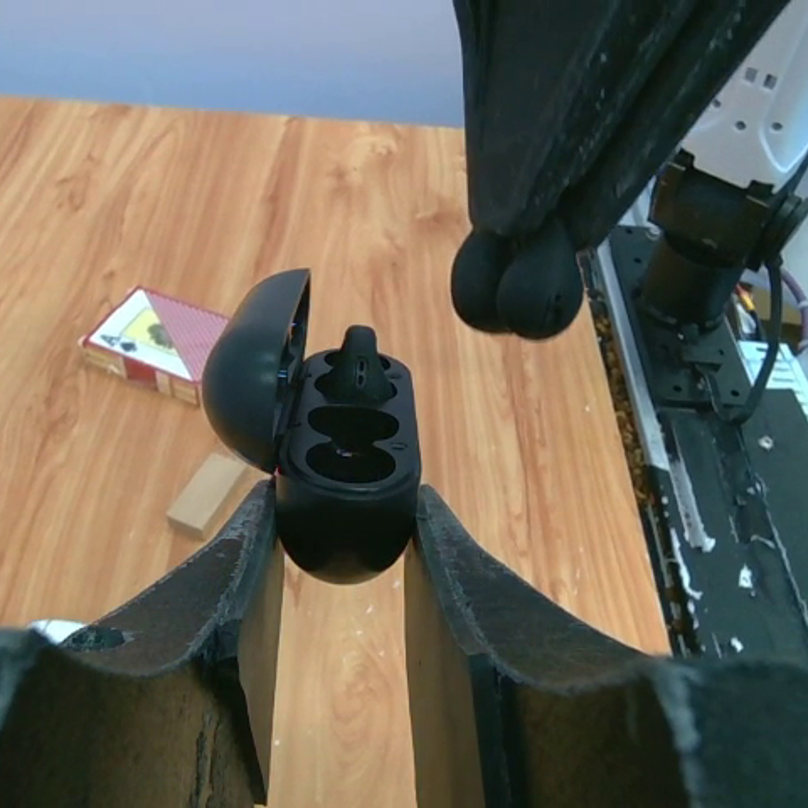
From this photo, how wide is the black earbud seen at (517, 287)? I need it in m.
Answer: ~0.020 m.
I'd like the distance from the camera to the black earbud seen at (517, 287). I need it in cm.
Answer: ~10.4 cm.
